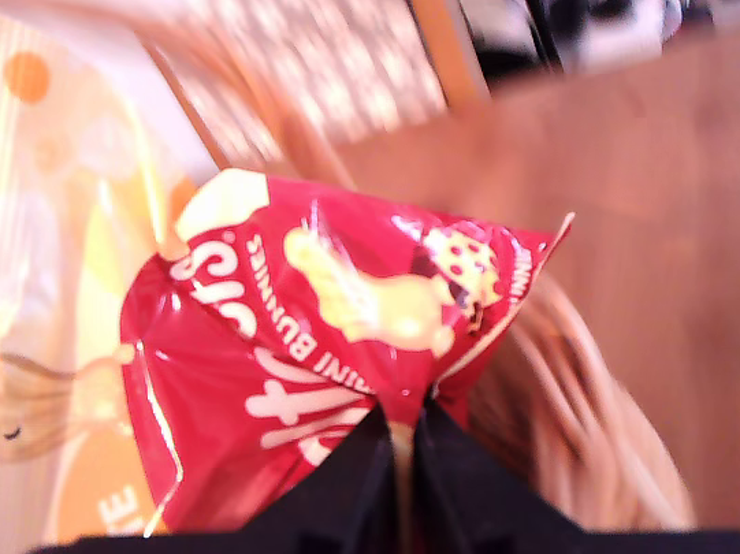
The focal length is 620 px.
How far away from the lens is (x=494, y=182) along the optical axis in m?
0.37

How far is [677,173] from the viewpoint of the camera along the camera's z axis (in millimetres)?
309

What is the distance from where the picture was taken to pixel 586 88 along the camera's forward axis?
0.40 metres

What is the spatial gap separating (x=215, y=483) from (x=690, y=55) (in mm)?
375

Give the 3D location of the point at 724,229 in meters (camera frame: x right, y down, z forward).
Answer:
(0.158, -0.021, 0.274)

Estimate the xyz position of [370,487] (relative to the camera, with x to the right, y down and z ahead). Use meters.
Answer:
(0.000, 0.031, 0.091)

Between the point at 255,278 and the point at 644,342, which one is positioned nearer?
the point at 255,278

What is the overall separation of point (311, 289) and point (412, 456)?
37mm

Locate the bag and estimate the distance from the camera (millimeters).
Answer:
(335, 341), 119 millimeters

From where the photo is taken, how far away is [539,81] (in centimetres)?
42.6

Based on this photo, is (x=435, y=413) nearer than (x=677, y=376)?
Yes

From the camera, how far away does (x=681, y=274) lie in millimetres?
268

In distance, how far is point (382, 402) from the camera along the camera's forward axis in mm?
111

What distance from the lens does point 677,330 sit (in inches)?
9.88

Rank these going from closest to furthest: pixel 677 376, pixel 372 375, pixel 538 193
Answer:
pixel 372 375, pixel 677 376, pixel 538 193

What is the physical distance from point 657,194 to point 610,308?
74 millimetres

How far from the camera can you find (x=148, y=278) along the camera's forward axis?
0.13 metres

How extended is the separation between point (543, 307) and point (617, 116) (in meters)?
0.23
